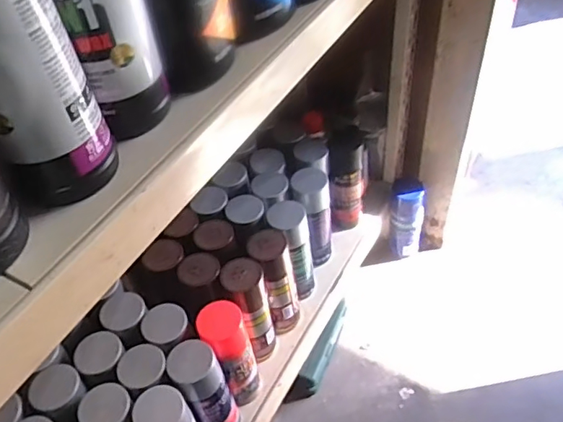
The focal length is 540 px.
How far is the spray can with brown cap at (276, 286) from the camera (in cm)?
86.7
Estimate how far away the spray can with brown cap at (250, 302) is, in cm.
84.2
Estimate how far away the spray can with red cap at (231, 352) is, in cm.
78.9
